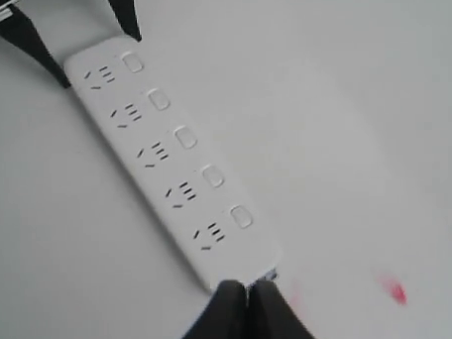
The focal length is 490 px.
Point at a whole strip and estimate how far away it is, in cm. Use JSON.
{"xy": [171, 161], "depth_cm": 41.2}
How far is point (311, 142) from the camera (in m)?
0.463
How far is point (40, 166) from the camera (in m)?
0.421
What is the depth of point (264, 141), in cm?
45.7
